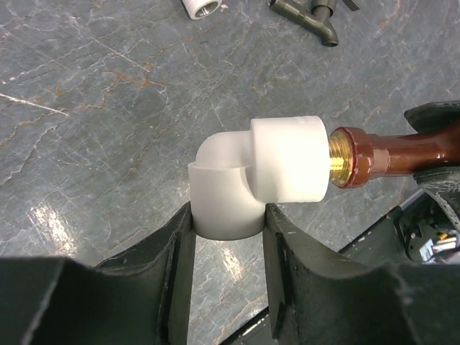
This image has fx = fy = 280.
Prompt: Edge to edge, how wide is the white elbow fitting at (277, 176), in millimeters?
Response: ~58 mm.

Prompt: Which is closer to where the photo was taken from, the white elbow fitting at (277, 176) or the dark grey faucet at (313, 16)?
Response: The white elbow fitting.

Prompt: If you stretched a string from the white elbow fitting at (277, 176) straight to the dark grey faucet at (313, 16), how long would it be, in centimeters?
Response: ~33.1 cm.

